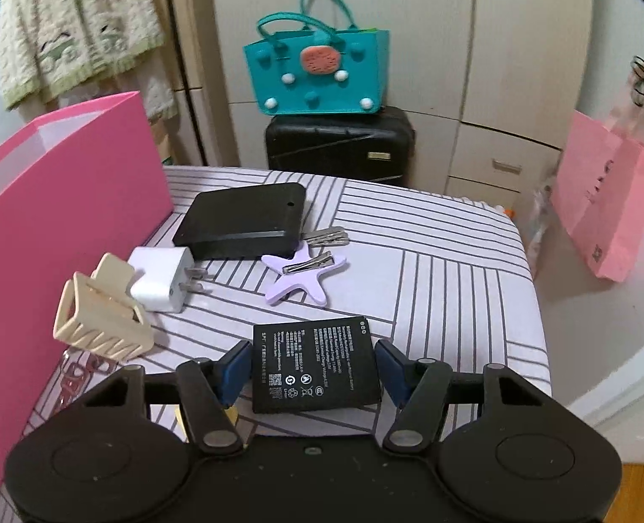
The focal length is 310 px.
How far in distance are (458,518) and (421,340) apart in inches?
5.43

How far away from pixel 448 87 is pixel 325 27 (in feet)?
1.33

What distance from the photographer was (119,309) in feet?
0.49

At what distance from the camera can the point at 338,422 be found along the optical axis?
0.436ft

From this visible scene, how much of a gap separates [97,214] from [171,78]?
3.686ft

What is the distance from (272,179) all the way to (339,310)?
0.497ft

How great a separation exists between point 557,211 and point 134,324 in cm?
81.8

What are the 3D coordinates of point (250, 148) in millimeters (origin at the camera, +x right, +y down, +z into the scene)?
(-240, -388, 1005)

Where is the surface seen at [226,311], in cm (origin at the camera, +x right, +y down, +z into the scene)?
(-5.8, 3.0, 18.3)

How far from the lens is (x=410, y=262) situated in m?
0.21

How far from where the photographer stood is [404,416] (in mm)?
62

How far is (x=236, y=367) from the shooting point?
0.358 ft

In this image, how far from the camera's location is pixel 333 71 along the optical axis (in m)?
0.60

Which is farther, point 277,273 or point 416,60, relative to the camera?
point 416,60

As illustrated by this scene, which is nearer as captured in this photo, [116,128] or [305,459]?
[305,459]

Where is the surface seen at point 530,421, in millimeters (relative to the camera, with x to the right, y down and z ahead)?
(48, 36, 54)

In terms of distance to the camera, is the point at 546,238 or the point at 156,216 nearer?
the point at 156,216

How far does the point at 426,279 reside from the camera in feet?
0.65

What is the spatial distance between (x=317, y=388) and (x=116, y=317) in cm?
11.1

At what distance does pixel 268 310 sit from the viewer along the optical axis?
18.4 cm

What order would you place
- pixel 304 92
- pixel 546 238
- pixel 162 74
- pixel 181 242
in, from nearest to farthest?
pixel 181 242 → pixel 304 92 → pixel 546 238 → pixel 162 74

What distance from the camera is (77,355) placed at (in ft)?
0.50

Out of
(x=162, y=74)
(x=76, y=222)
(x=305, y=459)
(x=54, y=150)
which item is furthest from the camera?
(x=162, y=74)
